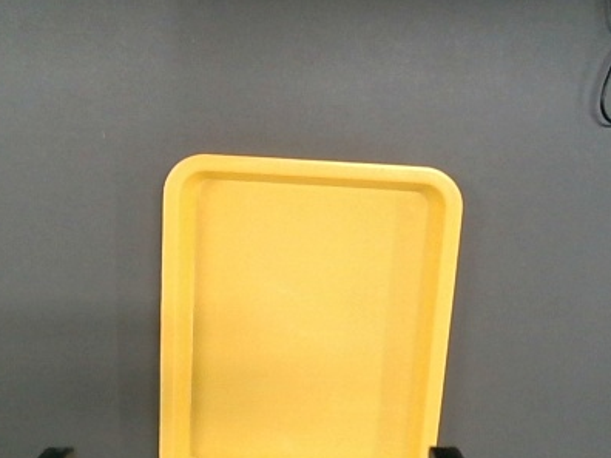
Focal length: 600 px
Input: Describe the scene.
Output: An empty yellow tray with rounded corners lies on a plain dark grey surface, running off the bottom of the view. Part of a thin black cord-like item shows at the right edge near the top. Two dark tips, likely the gripper's, poke in at the bottom edge.
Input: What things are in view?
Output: A yellow tray, a dark grey surface, part of a thin black cord-like item, and dark gripper tips at the bottom edge.
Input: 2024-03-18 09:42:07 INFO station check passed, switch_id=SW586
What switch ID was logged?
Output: The logged switch ID is SW586.
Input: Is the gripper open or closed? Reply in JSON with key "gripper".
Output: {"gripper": "open"}
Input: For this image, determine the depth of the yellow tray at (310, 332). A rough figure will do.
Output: 57 cm
